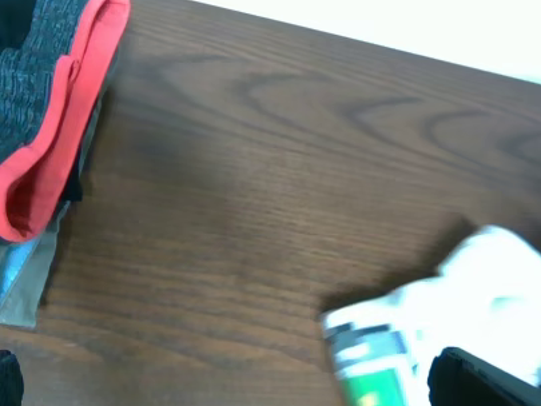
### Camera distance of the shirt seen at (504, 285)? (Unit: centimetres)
38.5 centimetres

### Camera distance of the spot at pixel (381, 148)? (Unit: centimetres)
45.1 centimetres

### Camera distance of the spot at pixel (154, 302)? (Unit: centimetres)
31.2 centimetres

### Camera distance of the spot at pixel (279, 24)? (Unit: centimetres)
47.4 centimetres

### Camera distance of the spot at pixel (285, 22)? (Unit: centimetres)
47.8 centimetres

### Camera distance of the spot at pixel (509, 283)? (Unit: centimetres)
38.6 centimetres

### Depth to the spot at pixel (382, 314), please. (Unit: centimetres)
35.2 centimetres

